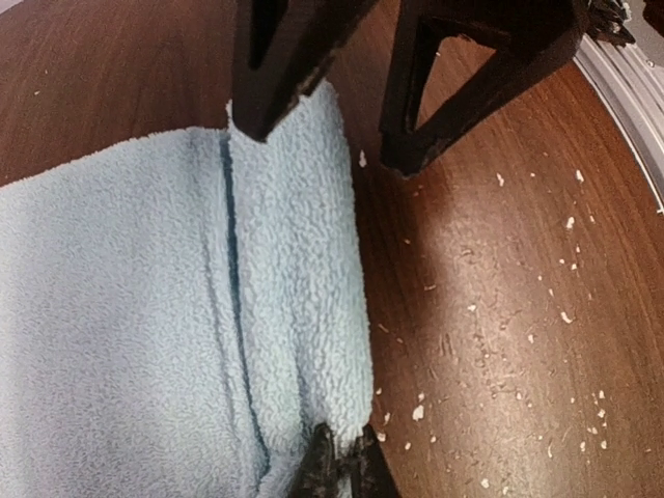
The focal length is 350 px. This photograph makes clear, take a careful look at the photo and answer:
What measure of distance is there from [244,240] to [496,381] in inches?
4.06

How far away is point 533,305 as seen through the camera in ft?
0.419

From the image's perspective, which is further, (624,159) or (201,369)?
(624,159)

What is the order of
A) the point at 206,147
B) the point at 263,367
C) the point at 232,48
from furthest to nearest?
the point at 232,48
the point at 206,147
the point at 263,367

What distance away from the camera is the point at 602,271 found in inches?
5.30

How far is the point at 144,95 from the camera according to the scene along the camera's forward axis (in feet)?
0.511

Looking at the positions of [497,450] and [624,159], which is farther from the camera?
[624,159]

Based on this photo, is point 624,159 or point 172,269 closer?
point 172,269

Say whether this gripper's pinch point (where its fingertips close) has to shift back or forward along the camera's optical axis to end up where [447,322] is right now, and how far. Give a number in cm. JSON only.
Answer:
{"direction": "forward", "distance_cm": 3.1}

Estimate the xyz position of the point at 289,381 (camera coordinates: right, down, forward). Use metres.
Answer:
(-0.014, 0.034, 0.094)

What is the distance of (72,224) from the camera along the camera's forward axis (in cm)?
11.2

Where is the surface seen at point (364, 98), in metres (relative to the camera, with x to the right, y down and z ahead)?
(0.012, -0.079, 0.158)

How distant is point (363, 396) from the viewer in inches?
3.54

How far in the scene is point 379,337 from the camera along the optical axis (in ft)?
0.399

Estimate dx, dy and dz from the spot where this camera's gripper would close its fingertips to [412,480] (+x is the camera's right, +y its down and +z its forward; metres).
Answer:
(0.024, 0.025, 0.012)

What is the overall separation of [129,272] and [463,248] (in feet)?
0.419

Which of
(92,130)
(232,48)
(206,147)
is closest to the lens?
(206,147)

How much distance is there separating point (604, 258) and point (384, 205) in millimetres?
113

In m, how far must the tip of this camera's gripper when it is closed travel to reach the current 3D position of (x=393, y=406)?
0.027

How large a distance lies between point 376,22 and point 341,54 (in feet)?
0.141

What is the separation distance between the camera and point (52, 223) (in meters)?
0.111

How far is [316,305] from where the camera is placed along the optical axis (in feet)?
0.308

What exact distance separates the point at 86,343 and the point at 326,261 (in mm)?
93

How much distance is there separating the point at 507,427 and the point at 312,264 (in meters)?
0.096

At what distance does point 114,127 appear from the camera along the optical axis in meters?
0.148

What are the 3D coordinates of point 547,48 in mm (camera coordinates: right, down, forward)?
(57, -59, 73)

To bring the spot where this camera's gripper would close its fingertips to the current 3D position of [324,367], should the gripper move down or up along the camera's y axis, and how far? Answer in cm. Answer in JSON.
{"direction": "up", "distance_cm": 2.4}
